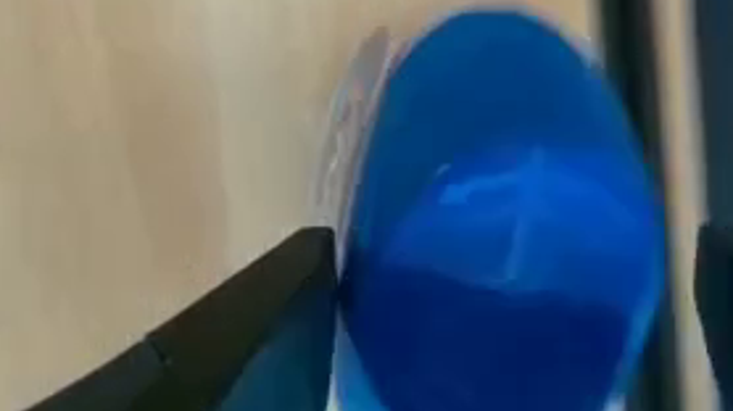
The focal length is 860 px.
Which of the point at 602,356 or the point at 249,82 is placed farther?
the point at 249,82

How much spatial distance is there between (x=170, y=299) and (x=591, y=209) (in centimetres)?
10.7

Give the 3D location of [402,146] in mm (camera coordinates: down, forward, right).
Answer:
(-7, 99, 4)

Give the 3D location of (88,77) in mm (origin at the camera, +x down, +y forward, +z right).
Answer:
(-25, 165, -53)

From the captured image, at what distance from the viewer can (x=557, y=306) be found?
0.093 meters

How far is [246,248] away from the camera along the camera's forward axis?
17.4 centimetres

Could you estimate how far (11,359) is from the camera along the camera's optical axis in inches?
6.82

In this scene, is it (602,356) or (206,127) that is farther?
(206,127)

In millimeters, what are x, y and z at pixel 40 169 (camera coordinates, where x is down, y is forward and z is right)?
(-7, 167, -62)

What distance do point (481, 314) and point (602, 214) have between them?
0.017 metres

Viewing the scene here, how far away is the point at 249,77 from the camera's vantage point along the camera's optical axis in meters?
0.168

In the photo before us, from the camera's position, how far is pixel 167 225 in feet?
0.562

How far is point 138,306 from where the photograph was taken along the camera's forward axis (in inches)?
6.86

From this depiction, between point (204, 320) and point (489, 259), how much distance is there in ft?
0.102

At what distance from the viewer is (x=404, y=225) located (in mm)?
92

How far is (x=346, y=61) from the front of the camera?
169mm

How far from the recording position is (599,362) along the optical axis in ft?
0.308

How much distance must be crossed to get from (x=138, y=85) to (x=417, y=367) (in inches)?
3.81

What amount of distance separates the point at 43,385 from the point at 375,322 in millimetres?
107
